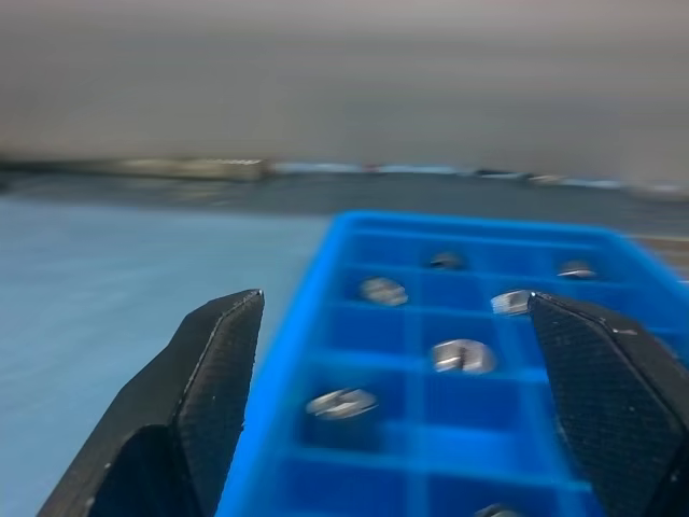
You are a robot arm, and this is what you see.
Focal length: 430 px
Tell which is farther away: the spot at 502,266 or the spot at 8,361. The spot at 502,266.
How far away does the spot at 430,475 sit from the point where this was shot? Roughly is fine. 148 mm.
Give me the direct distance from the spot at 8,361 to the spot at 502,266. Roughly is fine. 348 mm.
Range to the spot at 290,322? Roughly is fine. 199 mm.
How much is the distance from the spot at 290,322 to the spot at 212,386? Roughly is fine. 128 mm.
